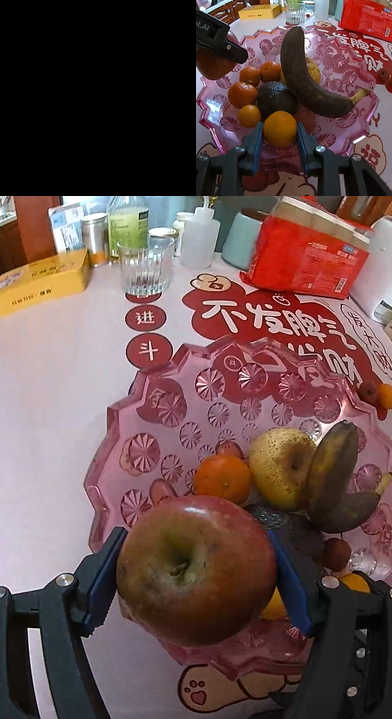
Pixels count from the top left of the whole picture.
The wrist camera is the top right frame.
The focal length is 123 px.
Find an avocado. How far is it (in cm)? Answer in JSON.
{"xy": [275, 95], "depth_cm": 16.0}
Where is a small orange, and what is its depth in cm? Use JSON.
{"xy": [280, 129], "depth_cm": 10.7}
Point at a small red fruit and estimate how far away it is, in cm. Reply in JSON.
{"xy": [383, 74], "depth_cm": 22.2}
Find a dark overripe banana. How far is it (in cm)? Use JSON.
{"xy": [299, 77], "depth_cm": 14.6}
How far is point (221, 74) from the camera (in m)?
0.137
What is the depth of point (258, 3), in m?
1.639
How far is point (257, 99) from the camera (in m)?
0.175
